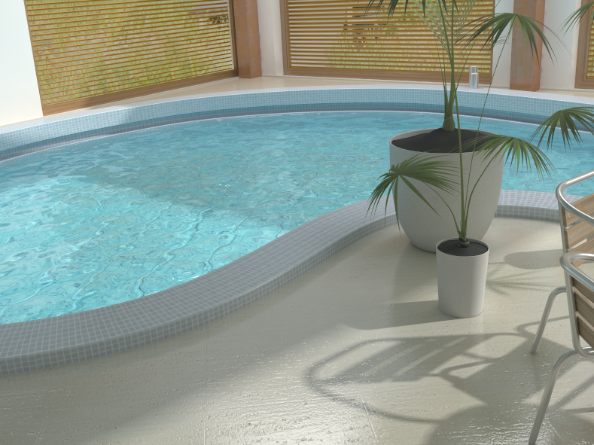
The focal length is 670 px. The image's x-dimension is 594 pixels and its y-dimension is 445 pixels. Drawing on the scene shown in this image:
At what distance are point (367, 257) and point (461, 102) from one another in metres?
5.59

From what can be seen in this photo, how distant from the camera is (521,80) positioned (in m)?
8.96

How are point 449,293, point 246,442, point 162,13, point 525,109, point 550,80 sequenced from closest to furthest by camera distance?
point 246,442, point 449,293, point 525,109, point 550,80, point 162,13

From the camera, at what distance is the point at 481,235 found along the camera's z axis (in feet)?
13.0

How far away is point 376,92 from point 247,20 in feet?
10.7

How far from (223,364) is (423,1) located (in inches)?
67.5

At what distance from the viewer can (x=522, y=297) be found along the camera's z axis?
343cm

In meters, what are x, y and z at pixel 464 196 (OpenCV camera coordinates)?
(0.93, -0.14, 3.74)

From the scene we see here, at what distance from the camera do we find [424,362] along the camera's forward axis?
2899mm

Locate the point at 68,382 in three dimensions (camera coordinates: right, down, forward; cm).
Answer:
(-99, 69, 286)

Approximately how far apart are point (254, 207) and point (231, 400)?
3226mm

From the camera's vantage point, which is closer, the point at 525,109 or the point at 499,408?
the point at 499,408

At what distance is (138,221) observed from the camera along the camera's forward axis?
18.4 feet

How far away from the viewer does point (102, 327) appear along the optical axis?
3144mm

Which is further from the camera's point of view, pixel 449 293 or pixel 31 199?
pixel 31 199

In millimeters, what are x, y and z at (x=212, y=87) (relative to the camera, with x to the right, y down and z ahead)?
(-1413, -2258, 11082)

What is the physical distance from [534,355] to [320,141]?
544 centimetres

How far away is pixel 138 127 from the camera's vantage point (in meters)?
9.38

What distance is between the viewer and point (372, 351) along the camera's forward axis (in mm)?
3002

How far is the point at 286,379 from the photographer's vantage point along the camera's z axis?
9.25 ft

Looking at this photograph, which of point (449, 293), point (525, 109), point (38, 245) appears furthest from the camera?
point (525, 109)

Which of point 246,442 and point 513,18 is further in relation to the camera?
point 513,18

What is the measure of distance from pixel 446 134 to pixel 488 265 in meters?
0.78
